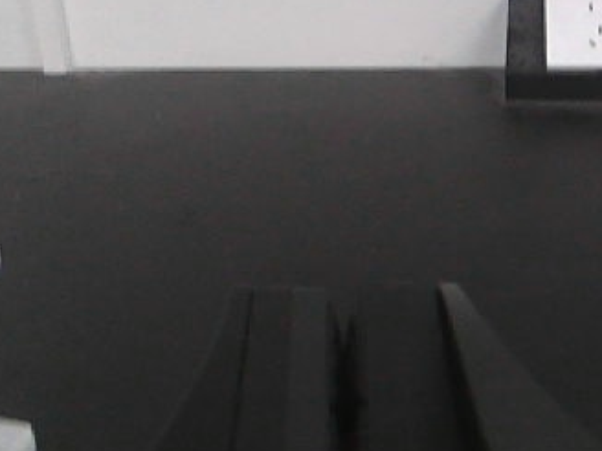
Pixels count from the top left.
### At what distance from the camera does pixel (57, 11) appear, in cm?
87.6 centimeters

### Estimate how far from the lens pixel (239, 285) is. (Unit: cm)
51.4 centimeters

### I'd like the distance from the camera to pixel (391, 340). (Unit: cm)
10.4 centimeters

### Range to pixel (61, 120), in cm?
77.6 centimeters

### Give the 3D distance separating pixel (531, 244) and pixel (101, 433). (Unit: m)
0.258 meters

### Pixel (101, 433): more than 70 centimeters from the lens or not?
nope

